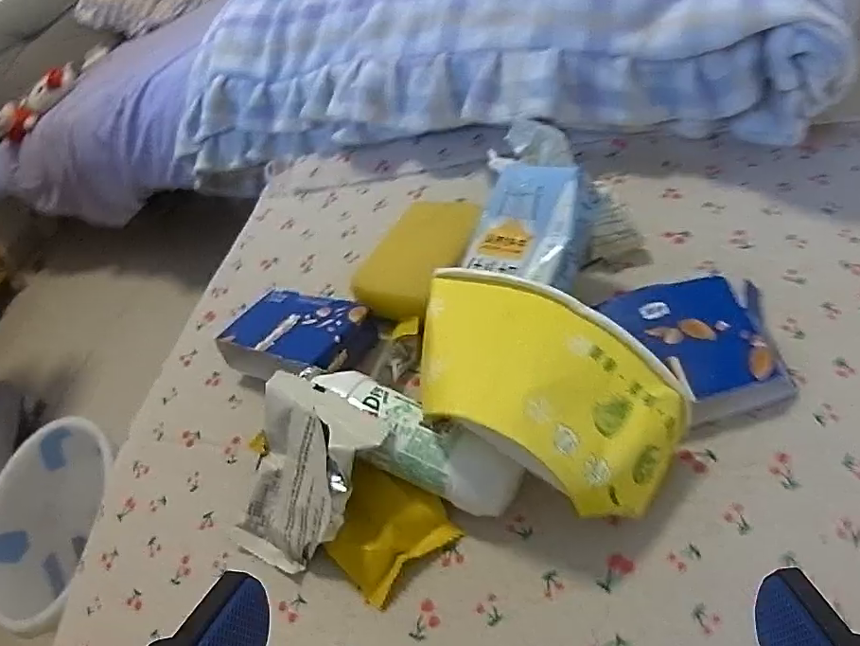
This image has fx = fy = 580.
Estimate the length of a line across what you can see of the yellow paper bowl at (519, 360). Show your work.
Physical size ≈ 12.2 cm
Edge pixels: (428, 307), (668, 465)
Size in the image = √((668 - 428)² + (465 - 307)²) = 287 px
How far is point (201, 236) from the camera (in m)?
1.072
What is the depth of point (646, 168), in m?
0.394
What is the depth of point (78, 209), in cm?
99.3
